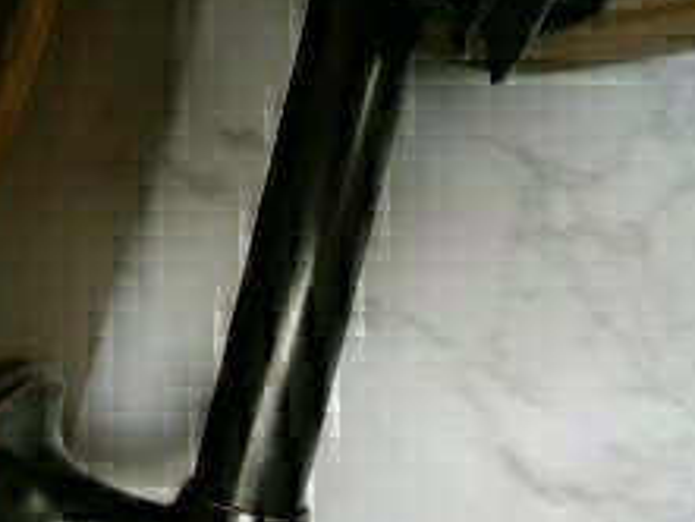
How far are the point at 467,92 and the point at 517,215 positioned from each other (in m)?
0.035

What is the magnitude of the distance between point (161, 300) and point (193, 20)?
0.252 feet

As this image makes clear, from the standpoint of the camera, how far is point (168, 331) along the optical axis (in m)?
0.261

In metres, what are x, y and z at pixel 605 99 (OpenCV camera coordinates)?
(0.067, -0.042, 0.256)

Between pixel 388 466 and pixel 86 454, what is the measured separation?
0.267 feet

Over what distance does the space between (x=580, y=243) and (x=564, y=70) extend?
45 millimetres

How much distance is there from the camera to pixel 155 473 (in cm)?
26.1

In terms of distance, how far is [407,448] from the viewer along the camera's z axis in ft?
0.851

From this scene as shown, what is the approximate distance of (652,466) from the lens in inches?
10.09

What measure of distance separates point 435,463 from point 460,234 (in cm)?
6.1

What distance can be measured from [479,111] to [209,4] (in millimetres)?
79

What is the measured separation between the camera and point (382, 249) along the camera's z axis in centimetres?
25.8

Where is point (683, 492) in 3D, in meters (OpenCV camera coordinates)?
(0.085, 0.059, 0.256)

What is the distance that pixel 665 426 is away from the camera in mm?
256

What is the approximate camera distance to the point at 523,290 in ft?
0.845

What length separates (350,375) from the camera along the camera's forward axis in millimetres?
260

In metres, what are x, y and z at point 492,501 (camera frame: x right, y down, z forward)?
(0.037, 0.063, 0.258)

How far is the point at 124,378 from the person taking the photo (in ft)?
0.858
